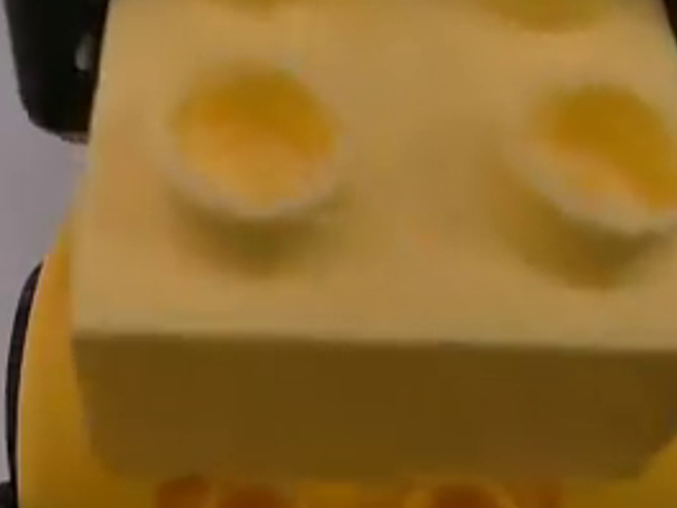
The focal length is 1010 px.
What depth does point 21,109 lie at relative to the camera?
0.133 m

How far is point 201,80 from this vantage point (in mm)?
51

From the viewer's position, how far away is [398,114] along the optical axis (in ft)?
0.172

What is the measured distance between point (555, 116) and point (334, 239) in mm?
14

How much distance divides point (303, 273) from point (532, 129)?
1.4cm

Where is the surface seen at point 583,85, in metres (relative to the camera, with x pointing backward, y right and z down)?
(-0.052, 0.013, -0.009)

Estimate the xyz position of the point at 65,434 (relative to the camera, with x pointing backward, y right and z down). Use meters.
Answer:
(-0.078, -0.021, 0.014)

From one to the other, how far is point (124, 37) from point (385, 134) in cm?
1.5

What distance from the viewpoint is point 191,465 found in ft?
0.206

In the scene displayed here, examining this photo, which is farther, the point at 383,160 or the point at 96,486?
the point at 96,486

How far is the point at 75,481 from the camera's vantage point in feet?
0.254

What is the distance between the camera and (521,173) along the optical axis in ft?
0.162

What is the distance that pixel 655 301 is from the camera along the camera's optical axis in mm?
50

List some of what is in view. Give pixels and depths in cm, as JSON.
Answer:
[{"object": "block", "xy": [406, 160], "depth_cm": 5.1}]

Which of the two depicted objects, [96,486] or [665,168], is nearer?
[665,168]

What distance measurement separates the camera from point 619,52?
0.056m

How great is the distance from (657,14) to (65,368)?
0.051 m
